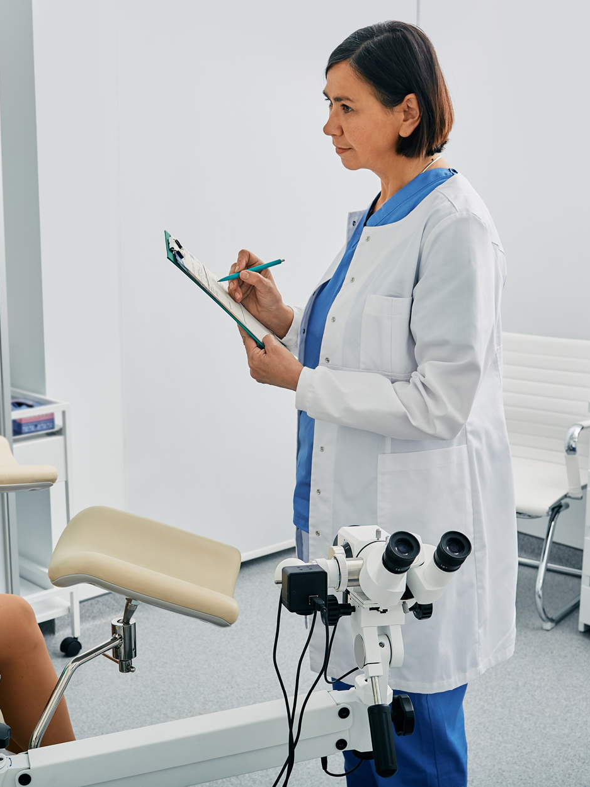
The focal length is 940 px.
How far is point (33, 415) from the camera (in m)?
2.73
